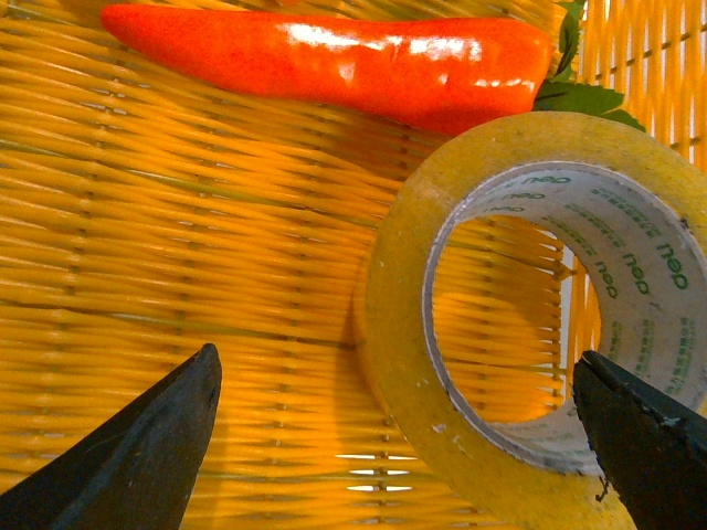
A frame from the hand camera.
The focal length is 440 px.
Is the point at <23, 370> less than 53 mm away from where the picture was taken? Answer yes or no.
no
Camera-to-point at <635, 273> range in mm?
approximately 138 mm
Compute the depth of the point at <649, 208> in camera coordinates. [mm]
approximately 122 mm
